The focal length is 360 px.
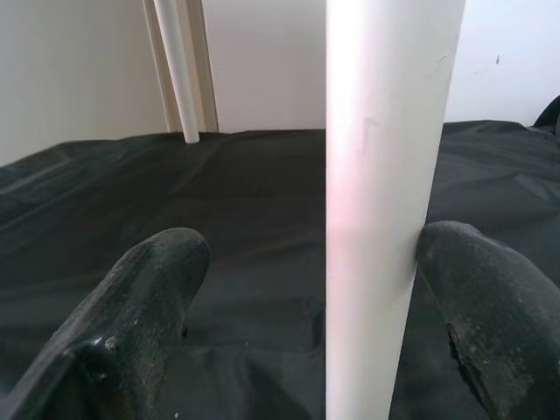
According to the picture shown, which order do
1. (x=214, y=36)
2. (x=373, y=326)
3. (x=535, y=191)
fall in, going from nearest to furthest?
(x=373, y=326), (x=535, y=191), (x=214, y=36)

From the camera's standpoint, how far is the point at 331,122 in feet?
0.289

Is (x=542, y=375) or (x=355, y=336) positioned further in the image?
(x=355, y=336)

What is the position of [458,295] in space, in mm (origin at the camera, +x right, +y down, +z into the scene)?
(38, 19, 75)

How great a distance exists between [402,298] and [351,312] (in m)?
0.016

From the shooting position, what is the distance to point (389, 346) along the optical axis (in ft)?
0.373

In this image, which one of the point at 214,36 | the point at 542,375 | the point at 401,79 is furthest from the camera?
the point at 214,36

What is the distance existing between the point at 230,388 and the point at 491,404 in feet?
0.399

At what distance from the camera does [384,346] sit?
0.113 meters

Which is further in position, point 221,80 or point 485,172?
point 221,80

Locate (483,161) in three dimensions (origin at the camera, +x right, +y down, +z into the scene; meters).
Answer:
(0.242, -0.053, 0.419)

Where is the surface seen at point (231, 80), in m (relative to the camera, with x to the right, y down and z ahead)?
(-0.098, -0.252, 0.716)

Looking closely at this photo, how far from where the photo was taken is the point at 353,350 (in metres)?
0.113

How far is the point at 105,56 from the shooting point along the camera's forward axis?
78.0 cm

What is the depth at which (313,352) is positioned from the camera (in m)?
0.176

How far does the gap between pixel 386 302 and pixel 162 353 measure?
0.214ft

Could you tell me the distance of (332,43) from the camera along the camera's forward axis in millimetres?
80

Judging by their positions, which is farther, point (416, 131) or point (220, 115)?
point (220, 115)

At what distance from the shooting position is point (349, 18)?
0.246 ft

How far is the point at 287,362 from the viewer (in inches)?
6.74

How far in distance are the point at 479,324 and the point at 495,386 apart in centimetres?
1.1

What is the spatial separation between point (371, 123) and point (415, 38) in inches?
0.76
